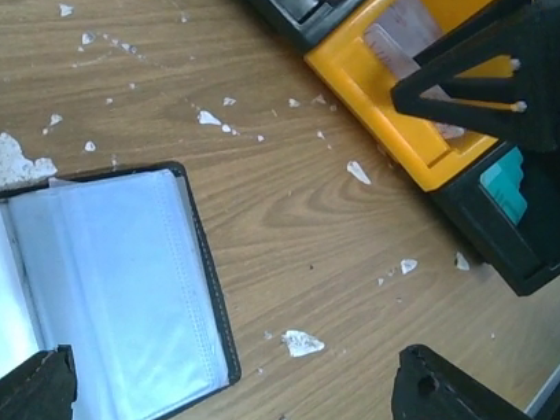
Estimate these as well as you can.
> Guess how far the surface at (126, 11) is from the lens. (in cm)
24.9 cm or so.
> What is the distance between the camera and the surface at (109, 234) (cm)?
Looks like 20.7 cm.
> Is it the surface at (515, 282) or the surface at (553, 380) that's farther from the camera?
The farther one is the surface at (553, 380).
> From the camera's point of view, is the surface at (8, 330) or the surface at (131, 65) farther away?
The surface at (131, 65) is further away.
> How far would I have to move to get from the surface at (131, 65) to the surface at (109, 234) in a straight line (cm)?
8.6 cm
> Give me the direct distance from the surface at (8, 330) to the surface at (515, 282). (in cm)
Straight line: 33.2 cm.
